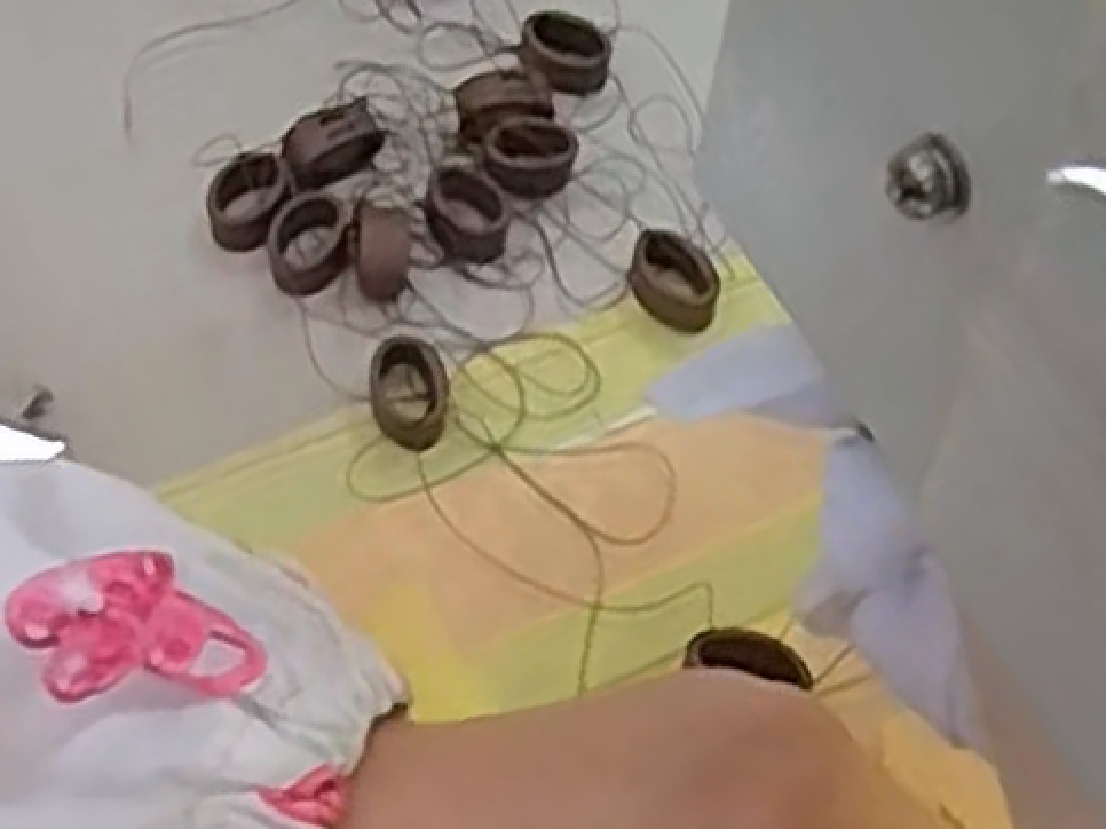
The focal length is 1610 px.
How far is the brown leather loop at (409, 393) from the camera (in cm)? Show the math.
Endpoints: (410, 335), (410, 451)
Real span ≈ 2.2 cm
Span in the image = 451 - 335 = 116 px
Depth = focal length × real span / span in the image = 1610 × 2.2 / 116 = 30.5 cm
